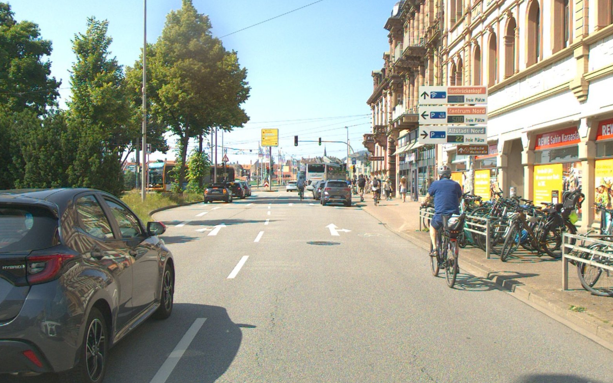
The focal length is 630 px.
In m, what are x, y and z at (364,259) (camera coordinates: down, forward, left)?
(1.26, 12.22, -1.13)

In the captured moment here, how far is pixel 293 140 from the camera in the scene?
72.5 meters

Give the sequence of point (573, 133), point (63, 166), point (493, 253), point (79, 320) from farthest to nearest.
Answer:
1. point (573, 133)
2. point (63, 166)
3. point (493, 253)
4. point (79, 320)

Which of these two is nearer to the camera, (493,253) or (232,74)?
(493,253)

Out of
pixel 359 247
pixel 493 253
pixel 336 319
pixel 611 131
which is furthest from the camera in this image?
pixel 611 131

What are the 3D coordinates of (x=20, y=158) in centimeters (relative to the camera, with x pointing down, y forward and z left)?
(-80, 1588, 718)

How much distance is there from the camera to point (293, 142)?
72606mm

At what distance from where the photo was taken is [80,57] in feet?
73.8

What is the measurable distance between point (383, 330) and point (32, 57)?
151 ft

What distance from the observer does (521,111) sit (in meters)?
23.2

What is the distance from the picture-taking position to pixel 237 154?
69.4m

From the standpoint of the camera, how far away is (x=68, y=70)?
22.6 m

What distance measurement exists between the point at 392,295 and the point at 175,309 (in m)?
2.86

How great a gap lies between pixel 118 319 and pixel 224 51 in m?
40.5

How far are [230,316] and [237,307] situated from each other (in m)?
0.53

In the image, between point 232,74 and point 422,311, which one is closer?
point 422,311

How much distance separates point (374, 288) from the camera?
906 centimetres

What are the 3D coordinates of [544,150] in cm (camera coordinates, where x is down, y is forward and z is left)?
(-137, 2213, -841)

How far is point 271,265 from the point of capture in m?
11.1

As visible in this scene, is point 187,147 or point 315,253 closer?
point 315,253

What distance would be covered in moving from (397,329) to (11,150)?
13.2 meters

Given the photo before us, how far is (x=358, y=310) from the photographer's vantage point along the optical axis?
24.3 feet

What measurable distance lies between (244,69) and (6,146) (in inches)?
1173
